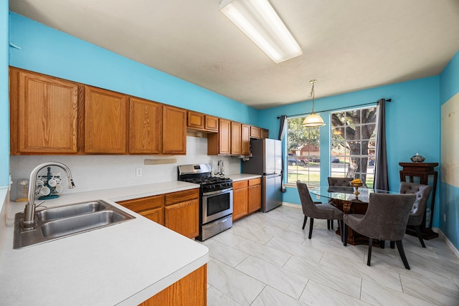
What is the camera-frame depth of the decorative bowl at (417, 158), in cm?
308.8
